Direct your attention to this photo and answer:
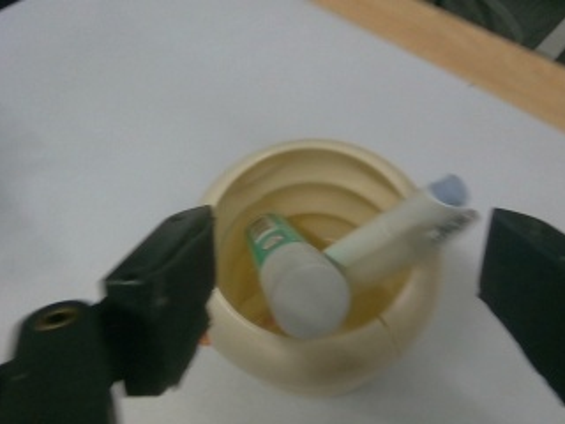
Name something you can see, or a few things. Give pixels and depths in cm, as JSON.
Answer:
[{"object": "green-banded tube", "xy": [290, 274], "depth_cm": 12.1}, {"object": "pot", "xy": [325, 354], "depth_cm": 12.2}, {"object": "white pen", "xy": [405, 232], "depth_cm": 12.9}]

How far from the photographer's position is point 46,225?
26.9 centimetres

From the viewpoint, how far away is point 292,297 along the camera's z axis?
0.397 feet

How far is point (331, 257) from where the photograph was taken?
152mm

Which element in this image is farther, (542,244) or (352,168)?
(352,168)

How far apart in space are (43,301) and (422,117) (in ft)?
0.942

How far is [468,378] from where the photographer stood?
200 millimetres

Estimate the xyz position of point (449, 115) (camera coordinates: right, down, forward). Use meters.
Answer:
(0.129, -0.074, 0.287)

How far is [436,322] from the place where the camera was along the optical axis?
215 mm

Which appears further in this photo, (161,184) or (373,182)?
(161,184)

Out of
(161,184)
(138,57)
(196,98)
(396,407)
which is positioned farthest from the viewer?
(138,57)

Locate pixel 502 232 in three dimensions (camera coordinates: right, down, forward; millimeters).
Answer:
(50, 5, 83)

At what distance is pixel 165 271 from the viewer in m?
0.069

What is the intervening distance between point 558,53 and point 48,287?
1440 mm

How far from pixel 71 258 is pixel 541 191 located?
315mm

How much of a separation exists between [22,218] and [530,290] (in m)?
0.303

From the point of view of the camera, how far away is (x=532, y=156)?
264 millimetres

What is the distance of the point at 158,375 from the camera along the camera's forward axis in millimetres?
70
